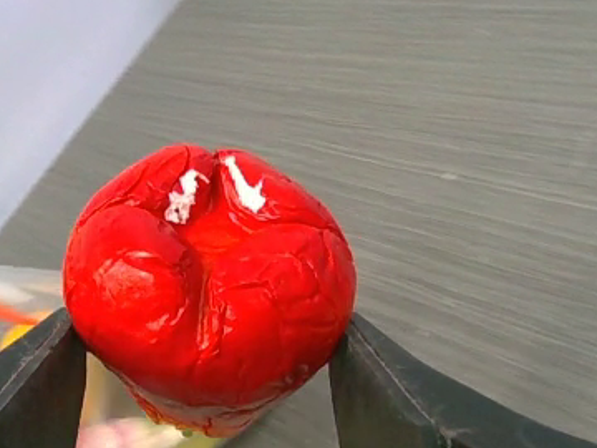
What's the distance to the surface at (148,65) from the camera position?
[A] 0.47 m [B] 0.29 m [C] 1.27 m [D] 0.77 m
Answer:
[D] 0.77 m
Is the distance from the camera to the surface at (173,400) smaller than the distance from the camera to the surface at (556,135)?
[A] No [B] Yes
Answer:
[B] Yes
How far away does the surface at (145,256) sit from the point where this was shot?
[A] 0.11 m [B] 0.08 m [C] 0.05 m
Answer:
[A] 0.11 m
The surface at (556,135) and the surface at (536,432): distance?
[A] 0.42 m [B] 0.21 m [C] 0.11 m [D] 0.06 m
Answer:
[A] 0.42 m
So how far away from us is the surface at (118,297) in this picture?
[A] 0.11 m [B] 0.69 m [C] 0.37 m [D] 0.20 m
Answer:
[A] 0.11 m
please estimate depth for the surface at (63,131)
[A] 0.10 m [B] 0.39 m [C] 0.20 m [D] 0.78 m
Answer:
[D] 0.78 m
